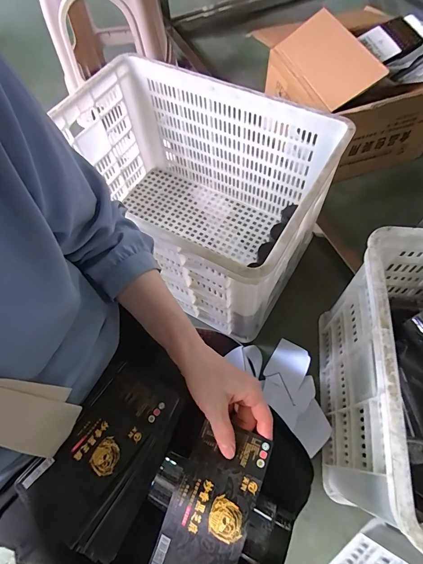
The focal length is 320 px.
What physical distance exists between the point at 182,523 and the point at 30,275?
0.29 metres

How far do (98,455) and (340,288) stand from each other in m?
0.70

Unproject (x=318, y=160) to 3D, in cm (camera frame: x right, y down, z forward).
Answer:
(24.6, -28.0, 74.6)

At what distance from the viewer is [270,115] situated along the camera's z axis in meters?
0.72

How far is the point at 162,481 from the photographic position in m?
0.37

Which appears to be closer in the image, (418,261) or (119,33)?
(418,261)

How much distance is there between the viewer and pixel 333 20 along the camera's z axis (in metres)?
0.84

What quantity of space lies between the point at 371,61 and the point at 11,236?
2.873ft

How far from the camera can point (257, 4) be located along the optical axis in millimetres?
1511

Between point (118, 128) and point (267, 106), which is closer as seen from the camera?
point (267, 106)

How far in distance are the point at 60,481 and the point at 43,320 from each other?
0.638 ft

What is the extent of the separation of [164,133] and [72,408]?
0.81m

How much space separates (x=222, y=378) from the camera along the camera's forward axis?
368 mm

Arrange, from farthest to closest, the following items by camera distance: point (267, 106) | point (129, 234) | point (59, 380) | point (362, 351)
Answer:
point (267, 106)
point (362, 351)
point (129, 234)
point (59, 380)

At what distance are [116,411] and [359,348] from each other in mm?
424

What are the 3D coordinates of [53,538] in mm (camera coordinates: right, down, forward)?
(-166, 270, 341)

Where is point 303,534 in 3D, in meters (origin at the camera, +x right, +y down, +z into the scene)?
(0.183, 0.500, 0.640)

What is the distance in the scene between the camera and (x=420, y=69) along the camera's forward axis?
87.1 cm

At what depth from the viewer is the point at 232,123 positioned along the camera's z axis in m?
0.79

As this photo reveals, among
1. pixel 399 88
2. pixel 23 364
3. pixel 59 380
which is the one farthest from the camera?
pixel 399 88

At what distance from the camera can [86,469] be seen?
37.7 cm

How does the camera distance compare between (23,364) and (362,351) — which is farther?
(362,351)

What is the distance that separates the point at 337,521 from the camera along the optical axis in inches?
24.78
